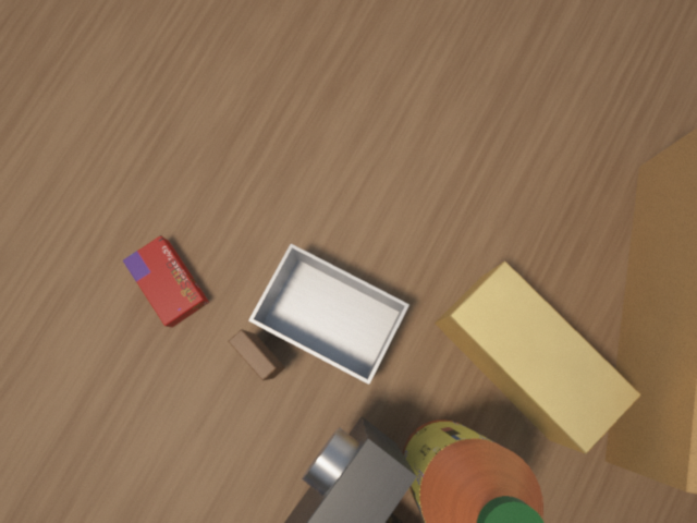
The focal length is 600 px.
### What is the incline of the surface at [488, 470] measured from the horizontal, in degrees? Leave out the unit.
64

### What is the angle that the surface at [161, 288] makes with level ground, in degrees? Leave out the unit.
0

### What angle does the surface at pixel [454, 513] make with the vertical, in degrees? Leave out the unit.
26

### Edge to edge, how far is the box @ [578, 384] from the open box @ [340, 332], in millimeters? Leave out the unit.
28

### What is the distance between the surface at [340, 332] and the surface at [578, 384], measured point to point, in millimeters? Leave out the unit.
184

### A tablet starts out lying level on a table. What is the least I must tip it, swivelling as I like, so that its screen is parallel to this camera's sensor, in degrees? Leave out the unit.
10

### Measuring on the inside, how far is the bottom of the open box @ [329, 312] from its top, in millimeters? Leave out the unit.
53

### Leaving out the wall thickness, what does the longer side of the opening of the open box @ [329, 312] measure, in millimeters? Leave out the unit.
95

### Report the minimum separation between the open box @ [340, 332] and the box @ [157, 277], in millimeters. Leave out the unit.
45

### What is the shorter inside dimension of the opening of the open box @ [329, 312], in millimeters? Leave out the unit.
60

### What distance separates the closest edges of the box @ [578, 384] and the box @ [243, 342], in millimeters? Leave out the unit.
127

